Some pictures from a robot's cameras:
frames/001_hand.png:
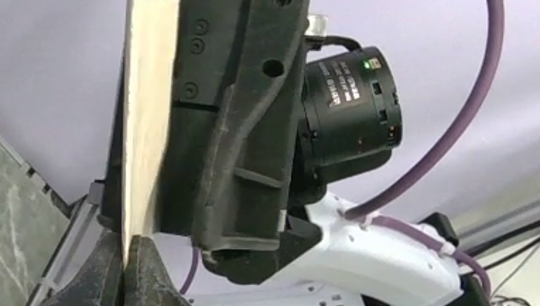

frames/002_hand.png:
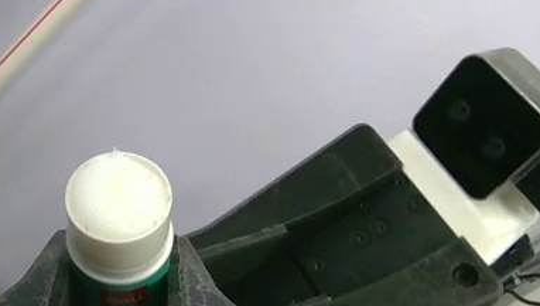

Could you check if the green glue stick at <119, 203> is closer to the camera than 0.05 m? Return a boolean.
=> false
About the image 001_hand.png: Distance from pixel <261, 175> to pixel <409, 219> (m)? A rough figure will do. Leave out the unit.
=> 0.68
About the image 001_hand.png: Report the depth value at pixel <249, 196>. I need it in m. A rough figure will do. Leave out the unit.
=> 0.23
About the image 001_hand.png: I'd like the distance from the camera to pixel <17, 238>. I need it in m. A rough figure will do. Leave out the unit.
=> 0.64
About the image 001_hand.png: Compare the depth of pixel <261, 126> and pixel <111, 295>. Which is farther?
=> pixel <261, 126>
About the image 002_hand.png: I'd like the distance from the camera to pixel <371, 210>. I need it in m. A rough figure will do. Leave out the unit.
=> 0.23
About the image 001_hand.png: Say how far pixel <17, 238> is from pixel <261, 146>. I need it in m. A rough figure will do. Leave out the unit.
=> 0.51
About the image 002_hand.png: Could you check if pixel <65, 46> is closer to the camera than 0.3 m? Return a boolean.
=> false
